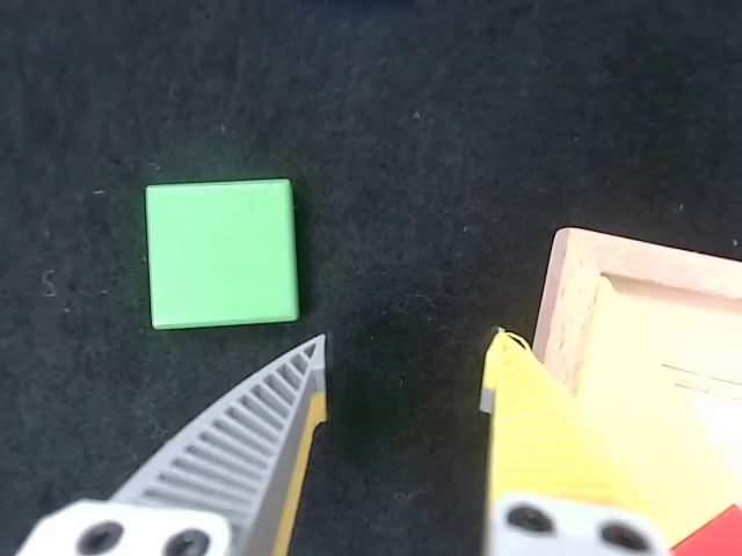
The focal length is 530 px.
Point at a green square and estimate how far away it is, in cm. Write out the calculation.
Pixel: (220, 238)
Edges: (148, 257), (295, 250)
Span in the image = √((295 - 148)² + (257 - 250)²) = 147 px
Actual span ≈ 3.6 cm
Depth = focal length × actual span / span in the image = 530 × 3.6 / 147 = 13.0 cm
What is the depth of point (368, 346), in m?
0.139
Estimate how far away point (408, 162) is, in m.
0.141
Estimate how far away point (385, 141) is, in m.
0.140
